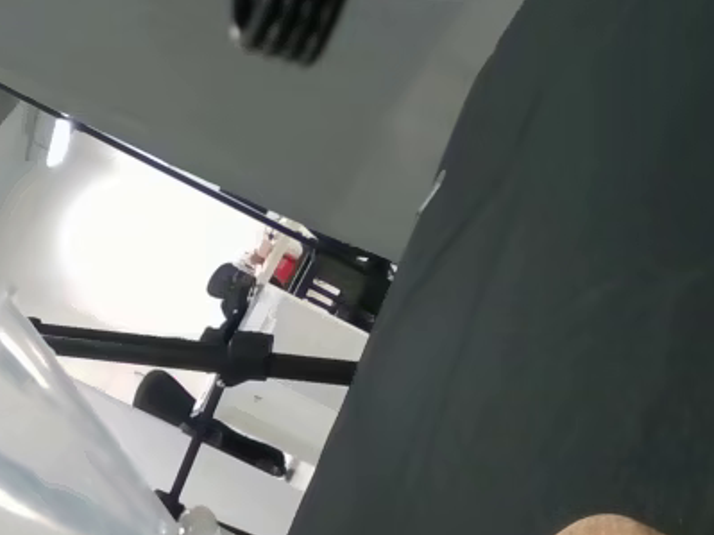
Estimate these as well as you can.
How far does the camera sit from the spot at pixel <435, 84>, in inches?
Roughly 73.4 inches.
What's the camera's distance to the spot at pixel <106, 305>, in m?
About 5.675 metres.
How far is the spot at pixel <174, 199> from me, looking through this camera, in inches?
Estimated at 228.3 inches.
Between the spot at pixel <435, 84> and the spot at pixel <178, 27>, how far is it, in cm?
I get 46.2 centimetres.
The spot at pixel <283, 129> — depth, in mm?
Approximately 2050 millimetres.
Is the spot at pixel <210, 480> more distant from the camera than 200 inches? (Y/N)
N
